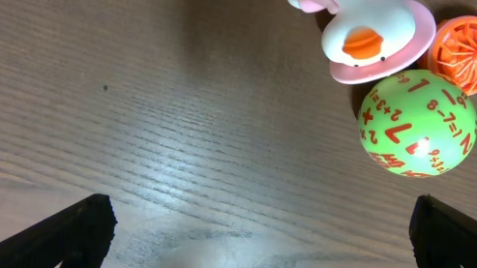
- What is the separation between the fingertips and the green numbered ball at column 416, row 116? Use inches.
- Approx. 4.5 in
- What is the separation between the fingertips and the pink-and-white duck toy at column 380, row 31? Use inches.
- Approx. 4.8 in
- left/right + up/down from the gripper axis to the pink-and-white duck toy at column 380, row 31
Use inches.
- Right: 2.6 in / up: 1.3 in
